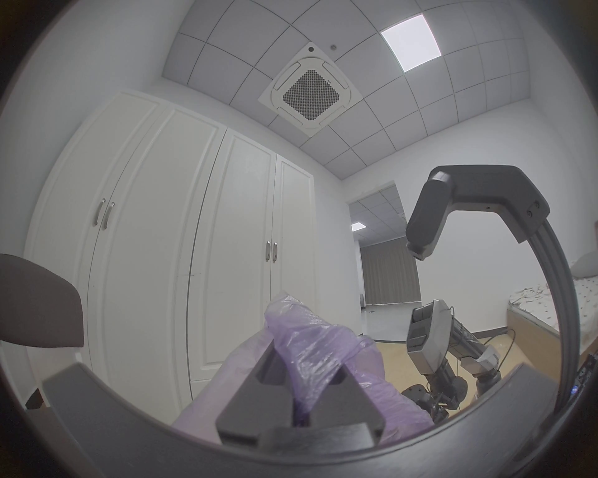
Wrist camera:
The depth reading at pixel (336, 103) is 1.59 meters.
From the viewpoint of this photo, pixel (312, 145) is 2.33 meters away.
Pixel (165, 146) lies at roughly 0.58 meters from the camera.
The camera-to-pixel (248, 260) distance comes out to 0.77 meters.
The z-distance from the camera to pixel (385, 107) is 1.57 meters.
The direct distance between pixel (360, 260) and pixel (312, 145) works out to 5.76 meters.
